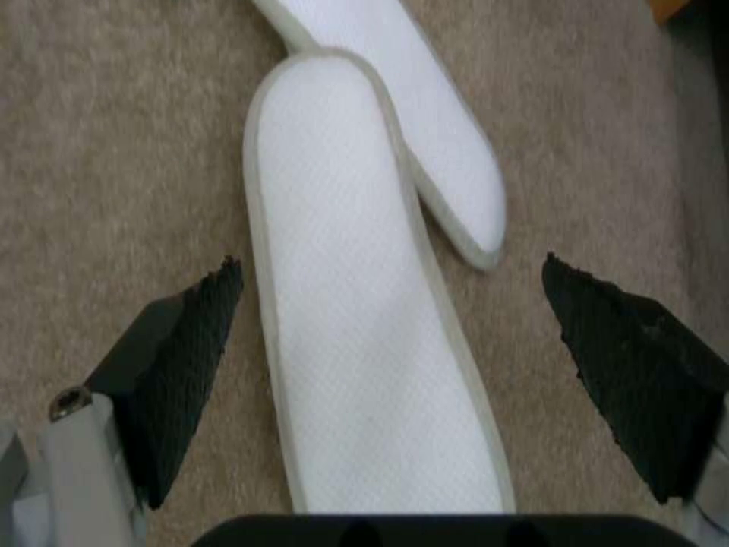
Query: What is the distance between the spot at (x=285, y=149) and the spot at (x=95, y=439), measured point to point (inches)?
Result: 5.3
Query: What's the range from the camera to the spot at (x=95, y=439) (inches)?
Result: 2.4
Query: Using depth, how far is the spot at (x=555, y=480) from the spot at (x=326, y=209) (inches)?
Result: 9.6
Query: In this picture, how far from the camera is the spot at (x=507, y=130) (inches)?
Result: 13.3
